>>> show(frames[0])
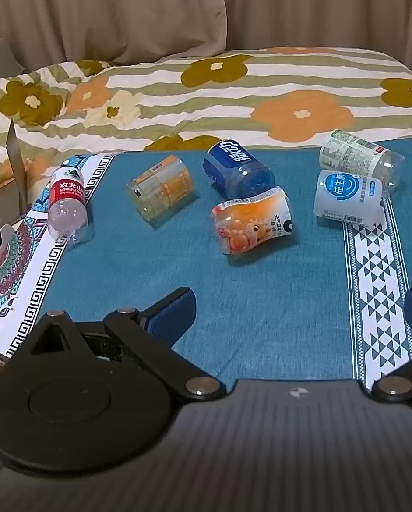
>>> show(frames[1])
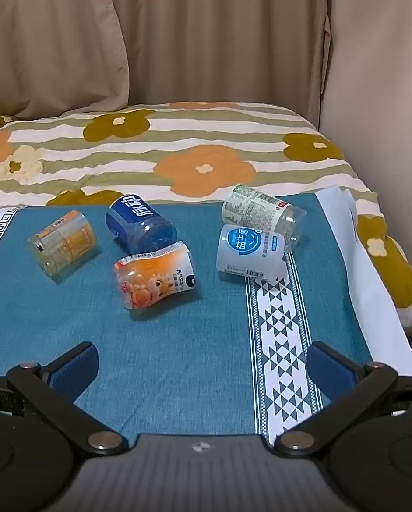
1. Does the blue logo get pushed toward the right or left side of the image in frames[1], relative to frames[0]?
Left.
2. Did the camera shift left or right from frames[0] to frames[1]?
Right.
